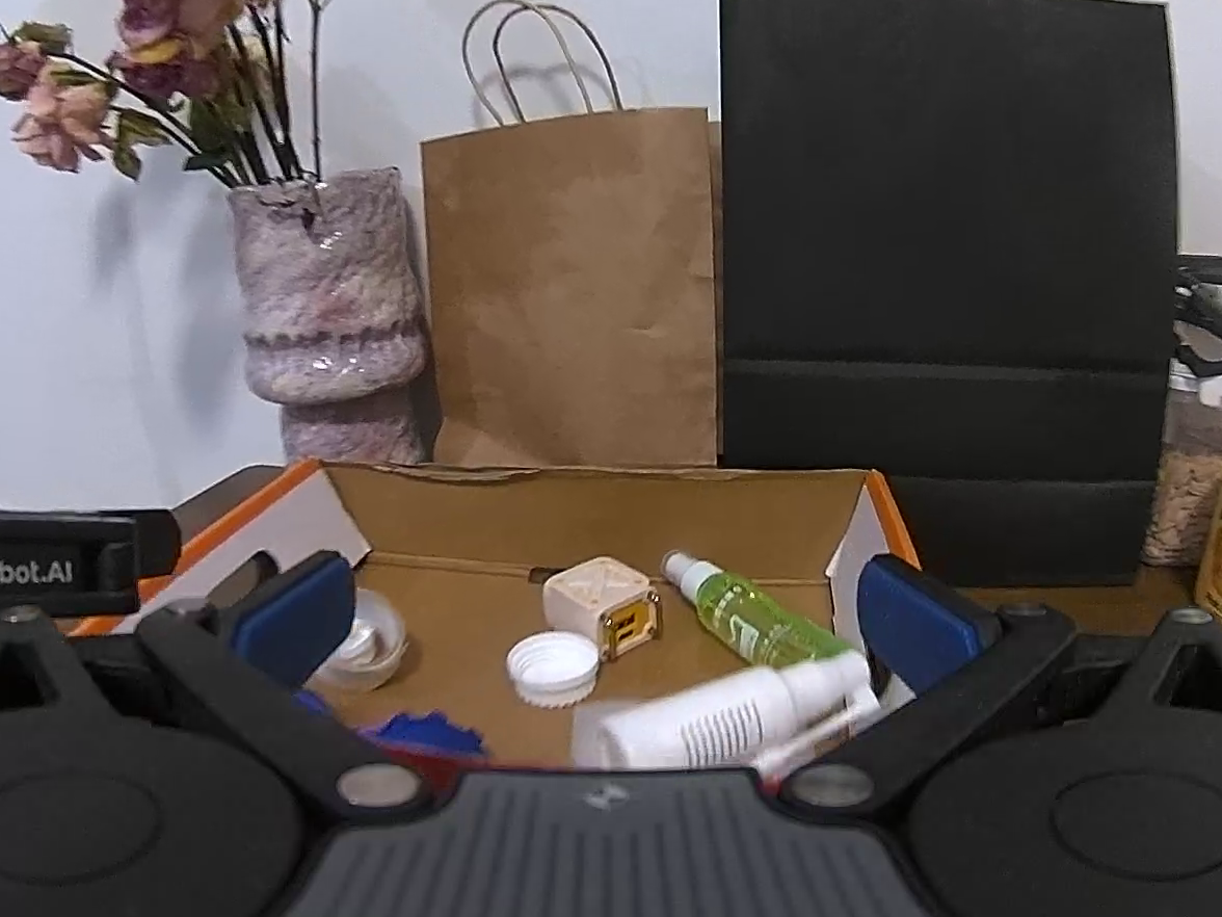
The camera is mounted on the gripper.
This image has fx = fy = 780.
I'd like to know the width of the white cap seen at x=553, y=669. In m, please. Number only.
0.042
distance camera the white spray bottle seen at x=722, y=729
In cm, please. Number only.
21.4
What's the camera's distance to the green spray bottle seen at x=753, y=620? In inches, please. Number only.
13.2
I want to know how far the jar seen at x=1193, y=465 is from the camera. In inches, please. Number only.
13.9
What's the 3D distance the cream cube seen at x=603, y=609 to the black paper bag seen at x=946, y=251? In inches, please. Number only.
9.7
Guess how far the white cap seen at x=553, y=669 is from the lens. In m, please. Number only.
0.331
